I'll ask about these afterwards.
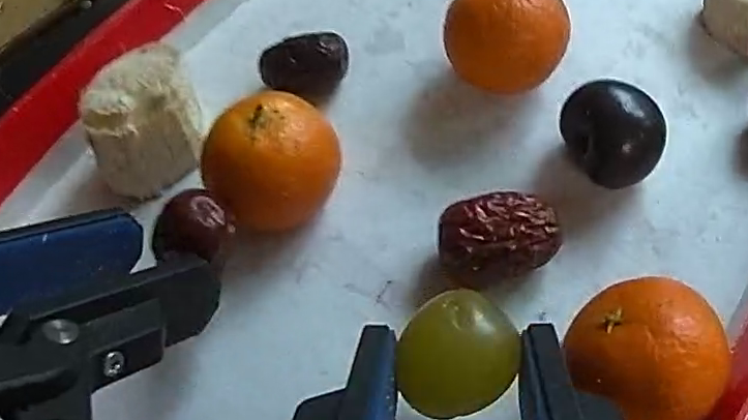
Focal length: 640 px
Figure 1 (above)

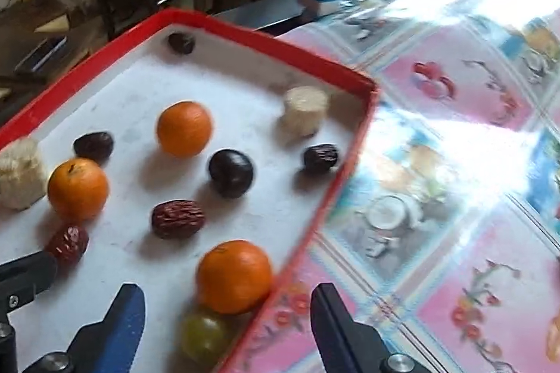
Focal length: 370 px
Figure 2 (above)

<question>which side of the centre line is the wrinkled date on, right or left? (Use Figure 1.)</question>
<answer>Right.</answer>
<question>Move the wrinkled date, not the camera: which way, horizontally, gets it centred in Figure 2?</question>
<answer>Right.</answer>
